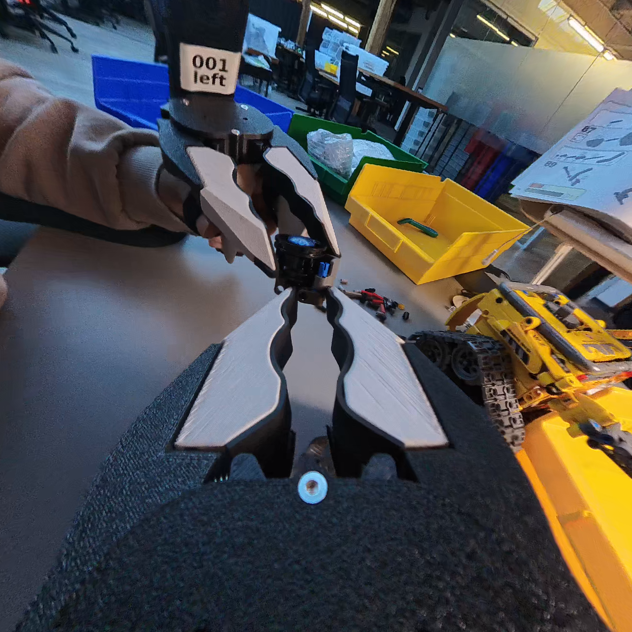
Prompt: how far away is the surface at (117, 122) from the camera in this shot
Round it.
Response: Somewhere near 0.25 m.

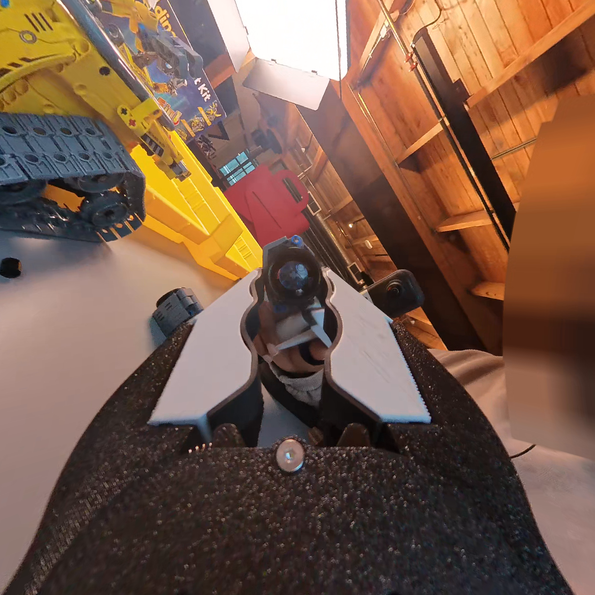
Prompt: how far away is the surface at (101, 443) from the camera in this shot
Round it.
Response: Somewhere near 0.06 m.

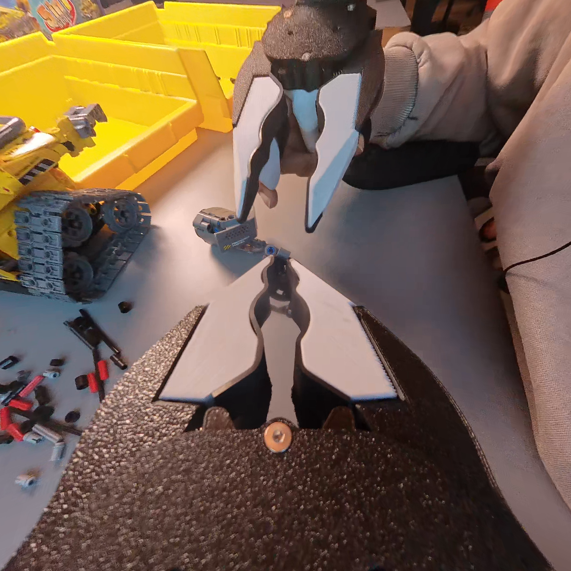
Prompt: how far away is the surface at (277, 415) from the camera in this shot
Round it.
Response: Somewhere near 0.17 m.

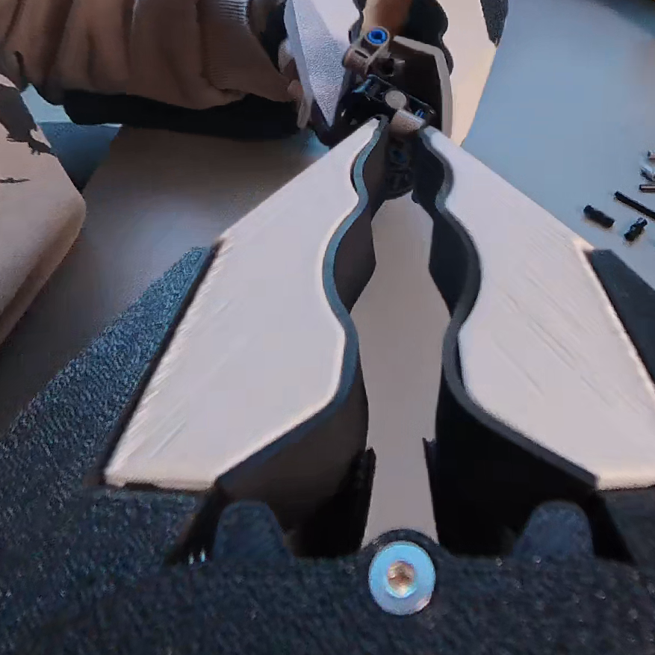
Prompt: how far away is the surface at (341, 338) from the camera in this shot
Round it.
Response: Somewhere near 0.08 m.

